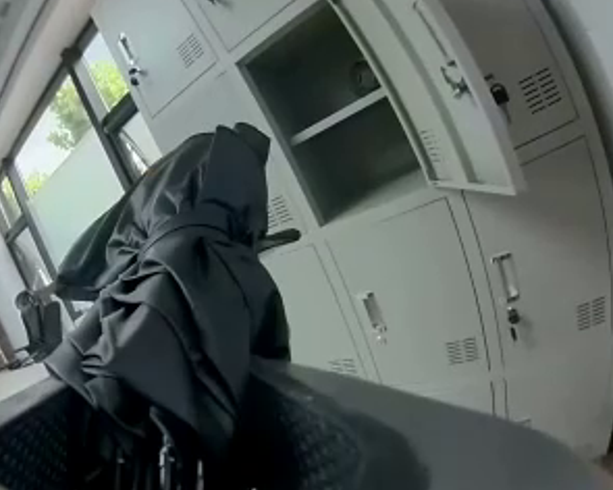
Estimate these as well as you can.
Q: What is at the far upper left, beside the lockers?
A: It is a dark-framed window with green leaves visible outside.
Q: So how far away from us is the umbrella at (177, 310) in this picture? No need to be exact.
A: Roughly 8 cm.
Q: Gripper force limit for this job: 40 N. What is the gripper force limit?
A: The gripper force limit is 40 N.
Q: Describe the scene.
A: A loosely folded black fabric item that looks like an umbrella is in the foreground, in front of a wall of light grey metal lockers. One upper locker stands open, showing a shelf inside. Windows on the left let in daylight, and the view is tilted.
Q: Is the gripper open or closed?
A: Unclear; black fabric hides the gap
